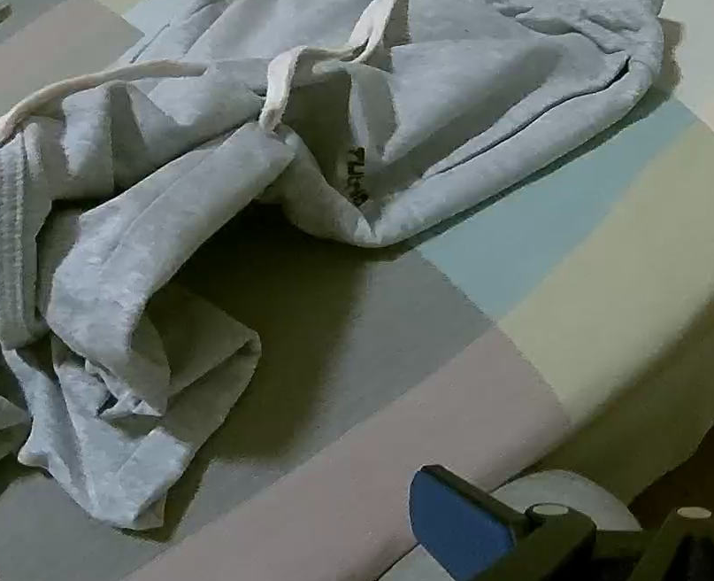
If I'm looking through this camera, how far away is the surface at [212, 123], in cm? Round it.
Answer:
26cm.
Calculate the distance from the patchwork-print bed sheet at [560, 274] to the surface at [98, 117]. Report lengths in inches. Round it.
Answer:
Roughly 8in in a straight line.
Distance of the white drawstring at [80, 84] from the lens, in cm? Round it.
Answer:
Around 23cm.
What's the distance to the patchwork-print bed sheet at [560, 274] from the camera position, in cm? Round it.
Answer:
It's about 28cm away.
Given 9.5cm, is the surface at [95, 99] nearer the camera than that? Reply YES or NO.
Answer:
NO
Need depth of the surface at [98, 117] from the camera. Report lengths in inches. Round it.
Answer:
About 9in from the camera.
